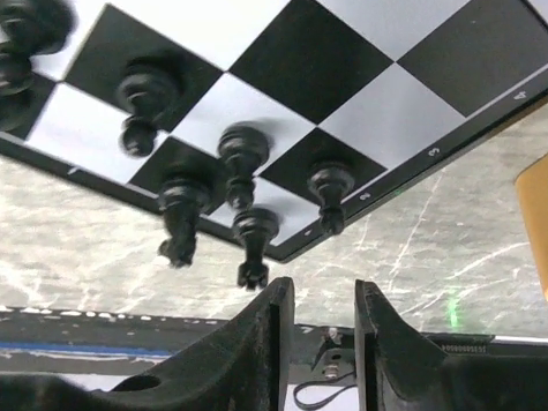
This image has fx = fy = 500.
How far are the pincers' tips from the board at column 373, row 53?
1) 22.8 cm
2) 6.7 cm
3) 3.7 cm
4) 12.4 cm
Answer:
2)
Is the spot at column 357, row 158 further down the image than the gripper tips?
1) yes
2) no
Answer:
2)
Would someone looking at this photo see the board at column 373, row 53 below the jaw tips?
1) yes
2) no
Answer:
2)
